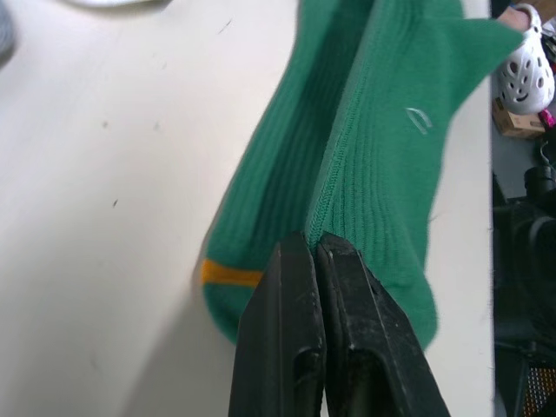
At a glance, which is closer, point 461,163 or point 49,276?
point 49,276

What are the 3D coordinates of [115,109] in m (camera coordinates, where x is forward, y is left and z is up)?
(0.130, 0.062, 0.037)

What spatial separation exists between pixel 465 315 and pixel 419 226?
0.049 metres

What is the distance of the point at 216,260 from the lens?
0.120 metres

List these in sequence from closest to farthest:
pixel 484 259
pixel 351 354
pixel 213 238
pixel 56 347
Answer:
pixel 351 354 < pixel 56 347 < pixel 213 238 < pixel 484 259

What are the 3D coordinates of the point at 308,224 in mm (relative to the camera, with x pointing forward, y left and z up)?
(96, -9, -5)

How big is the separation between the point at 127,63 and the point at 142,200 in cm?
6.0

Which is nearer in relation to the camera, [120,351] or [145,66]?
[120,351]

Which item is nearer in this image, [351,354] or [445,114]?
[351,354]

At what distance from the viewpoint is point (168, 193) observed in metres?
0.126

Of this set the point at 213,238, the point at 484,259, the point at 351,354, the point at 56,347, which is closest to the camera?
the point at 351,354

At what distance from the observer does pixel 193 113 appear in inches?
5.63

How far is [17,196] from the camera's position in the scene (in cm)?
10.7

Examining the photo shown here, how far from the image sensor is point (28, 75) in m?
0.122

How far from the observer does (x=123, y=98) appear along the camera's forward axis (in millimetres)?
133

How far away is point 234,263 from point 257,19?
133 millimetres

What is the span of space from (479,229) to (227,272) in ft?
0.453

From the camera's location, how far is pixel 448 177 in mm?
186

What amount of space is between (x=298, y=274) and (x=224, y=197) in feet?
0.222

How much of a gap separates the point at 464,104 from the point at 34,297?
0.237 meters

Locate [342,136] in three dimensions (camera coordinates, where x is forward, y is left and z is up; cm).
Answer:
(11.6, -2.2, 2.4)

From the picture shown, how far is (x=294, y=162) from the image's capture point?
0.138 m

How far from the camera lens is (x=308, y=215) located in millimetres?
100
